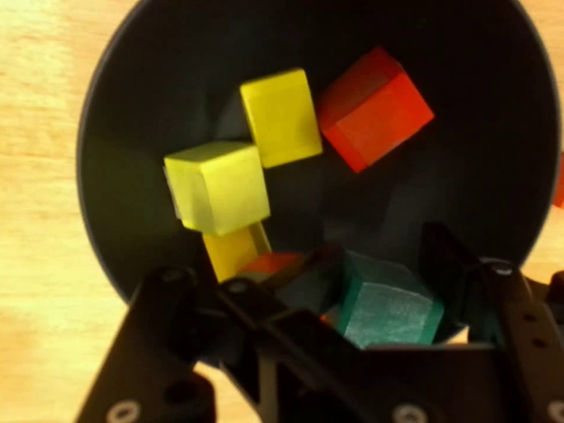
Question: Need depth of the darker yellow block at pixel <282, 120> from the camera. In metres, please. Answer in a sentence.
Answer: In this image, the depth of the darker yellow block at pixel <282, 120> is roughly 0.19 metres.

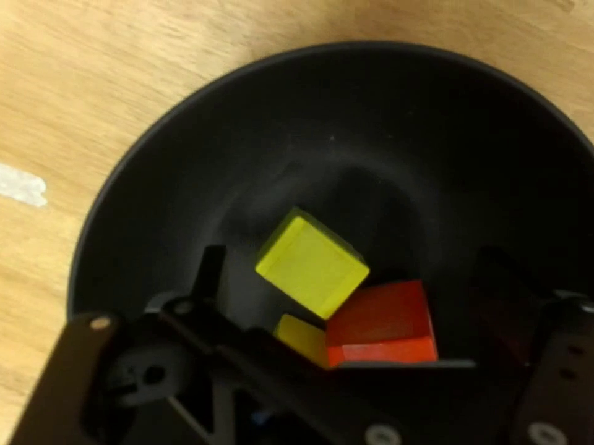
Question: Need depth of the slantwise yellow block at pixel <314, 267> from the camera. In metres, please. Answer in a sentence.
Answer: In this image, the depth of the slantwise yellow block at pixel <314, 267> is roughly 0.17 metres.

